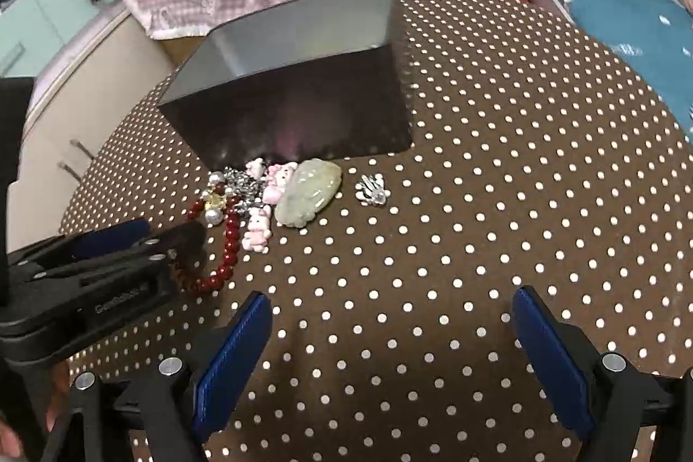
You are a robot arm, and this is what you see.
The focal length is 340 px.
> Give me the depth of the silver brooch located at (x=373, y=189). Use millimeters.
Looks like 174 millimeters.
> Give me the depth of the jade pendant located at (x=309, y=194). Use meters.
The depth is 0.176 meters.
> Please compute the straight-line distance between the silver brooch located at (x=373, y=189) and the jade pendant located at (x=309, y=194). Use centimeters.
Looks like 3.4 centimeters.
